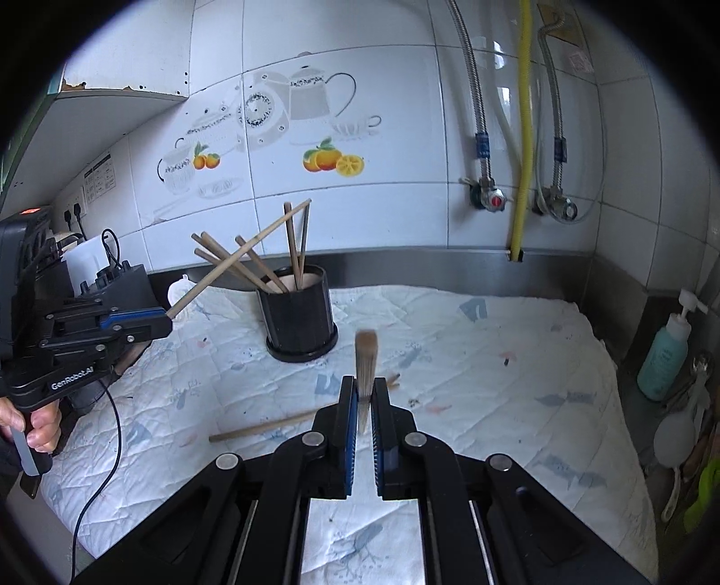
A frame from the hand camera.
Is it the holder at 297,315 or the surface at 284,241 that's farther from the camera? the surface at 284,241
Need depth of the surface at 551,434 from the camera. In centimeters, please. about 22.7cm
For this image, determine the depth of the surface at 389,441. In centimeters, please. about 7.9cm
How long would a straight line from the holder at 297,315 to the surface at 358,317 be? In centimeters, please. about 13.8cm
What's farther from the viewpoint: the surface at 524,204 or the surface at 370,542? the surface at 524,204
